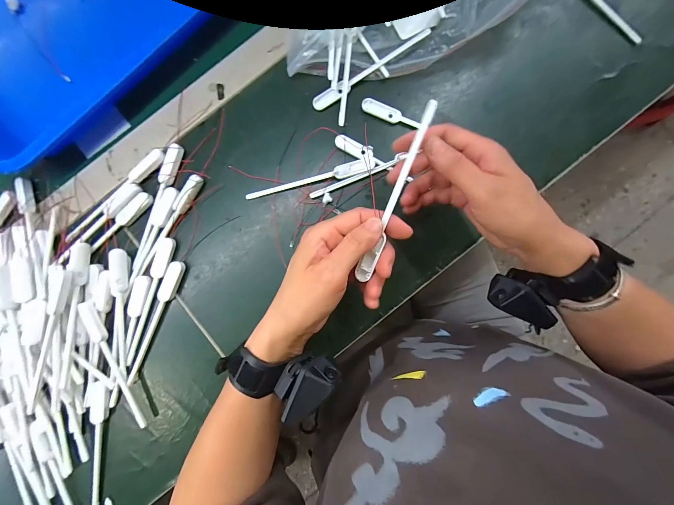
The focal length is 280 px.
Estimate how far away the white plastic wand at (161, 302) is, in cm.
31.0
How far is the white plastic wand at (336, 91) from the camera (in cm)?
31.1
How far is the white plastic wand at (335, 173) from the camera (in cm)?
31.2
